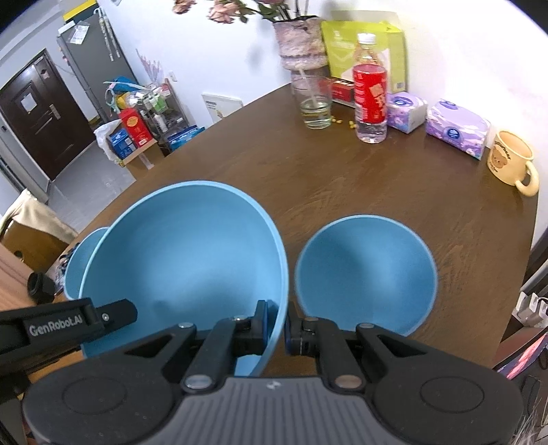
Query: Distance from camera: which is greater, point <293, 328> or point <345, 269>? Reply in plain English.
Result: It would be point <345, 269>.
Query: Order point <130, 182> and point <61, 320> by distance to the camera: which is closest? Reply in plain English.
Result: Point <61, 320> is closest.
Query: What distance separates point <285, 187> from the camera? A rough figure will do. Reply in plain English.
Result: 45 cm or so.
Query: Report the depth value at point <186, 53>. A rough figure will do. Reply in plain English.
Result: It's 110 cm away.
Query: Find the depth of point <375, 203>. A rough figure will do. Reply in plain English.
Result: Looks like 39 cm.
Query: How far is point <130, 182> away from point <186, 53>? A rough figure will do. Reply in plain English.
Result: Roughly 142 cm in a straight line.
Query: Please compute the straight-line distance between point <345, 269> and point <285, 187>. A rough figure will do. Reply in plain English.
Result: I get 21 cm.
